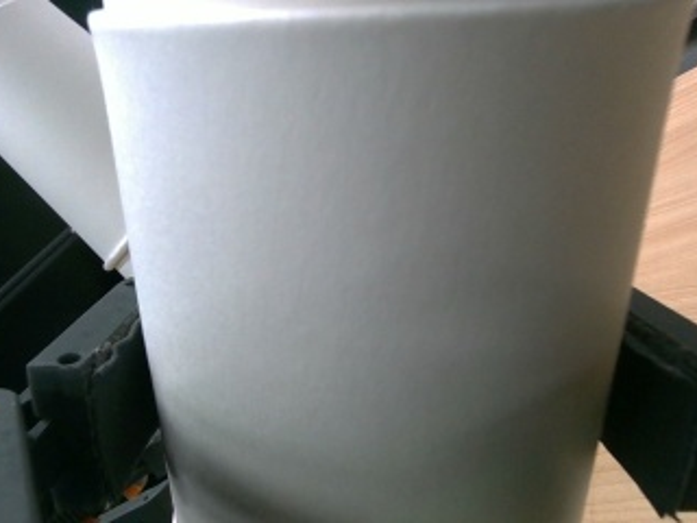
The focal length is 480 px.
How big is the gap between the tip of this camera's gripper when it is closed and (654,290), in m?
0.25

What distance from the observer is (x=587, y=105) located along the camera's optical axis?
0.05 metres

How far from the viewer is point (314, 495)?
2.41 inches

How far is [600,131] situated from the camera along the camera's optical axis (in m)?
0.05

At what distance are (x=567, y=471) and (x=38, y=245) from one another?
4.646 feet

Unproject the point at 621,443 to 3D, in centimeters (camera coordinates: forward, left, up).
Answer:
(8.0, -4.5, -3.0)

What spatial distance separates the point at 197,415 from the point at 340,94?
0.05 meters

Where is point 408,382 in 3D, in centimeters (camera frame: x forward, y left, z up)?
(5.5, -0.7, -1.4)

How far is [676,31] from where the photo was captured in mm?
50

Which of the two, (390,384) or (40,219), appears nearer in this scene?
(390,384)

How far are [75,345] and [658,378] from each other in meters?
0.09

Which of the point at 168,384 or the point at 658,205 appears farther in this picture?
the point at 658,205

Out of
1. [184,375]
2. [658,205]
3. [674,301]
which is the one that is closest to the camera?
[184,375]

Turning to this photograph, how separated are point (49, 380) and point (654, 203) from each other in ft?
1.23

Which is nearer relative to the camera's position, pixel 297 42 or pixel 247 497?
pixel 297 42

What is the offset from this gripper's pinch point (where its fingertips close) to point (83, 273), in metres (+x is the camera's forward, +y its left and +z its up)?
(1.145, 0.728, -0.026)

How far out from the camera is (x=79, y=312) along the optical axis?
4.043ft

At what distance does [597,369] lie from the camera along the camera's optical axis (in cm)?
6.5

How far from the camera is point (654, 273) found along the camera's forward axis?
29.4 centimetres

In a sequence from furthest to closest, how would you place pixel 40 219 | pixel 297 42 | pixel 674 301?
pixel 40 219
pixel 674 301
pixel 297 42

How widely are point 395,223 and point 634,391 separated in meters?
0.05

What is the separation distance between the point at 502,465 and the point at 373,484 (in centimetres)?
1.7

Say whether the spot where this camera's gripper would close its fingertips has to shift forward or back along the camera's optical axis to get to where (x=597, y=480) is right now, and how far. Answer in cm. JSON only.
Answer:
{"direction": "forward", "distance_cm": 11.9}

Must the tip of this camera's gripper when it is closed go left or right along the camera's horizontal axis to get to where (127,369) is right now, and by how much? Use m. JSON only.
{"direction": "left", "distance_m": 0.037}

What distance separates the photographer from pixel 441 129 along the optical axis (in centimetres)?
4.5

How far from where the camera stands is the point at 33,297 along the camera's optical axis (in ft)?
3.84

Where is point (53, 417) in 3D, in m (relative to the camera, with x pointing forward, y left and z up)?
(0.063, 0.041, -0.021)
